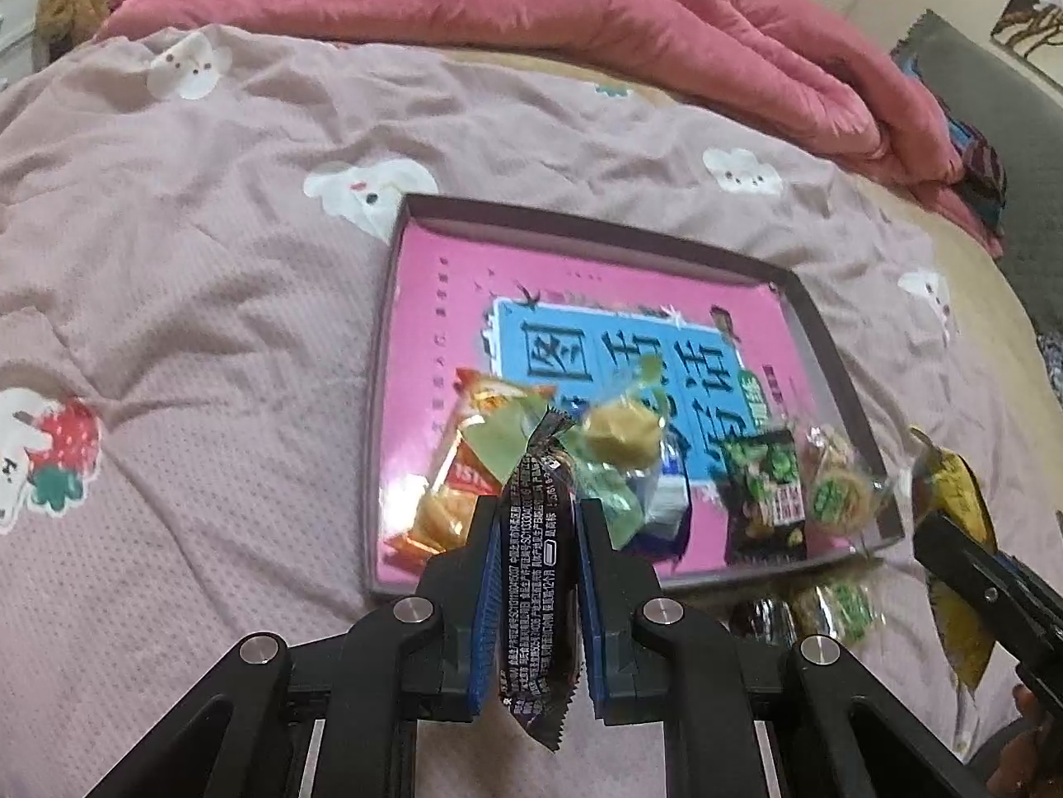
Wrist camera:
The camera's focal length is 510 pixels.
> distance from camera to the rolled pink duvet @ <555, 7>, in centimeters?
Approximately 53.9 cm.
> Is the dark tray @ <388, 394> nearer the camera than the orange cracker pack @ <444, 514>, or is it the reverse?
The orange cracker pack.
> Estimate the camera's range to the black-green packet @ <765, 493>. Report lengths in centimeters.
Approximately 23.8 cm.
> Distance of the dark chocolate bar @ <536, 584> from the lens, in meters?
Approximately 0.105 m.
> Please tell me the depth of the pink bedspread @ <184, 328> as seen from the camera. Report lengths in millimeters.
Approximately 207 mm.
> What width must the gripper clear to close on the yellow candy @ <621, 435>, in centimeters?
Approximately 3.3 cm.
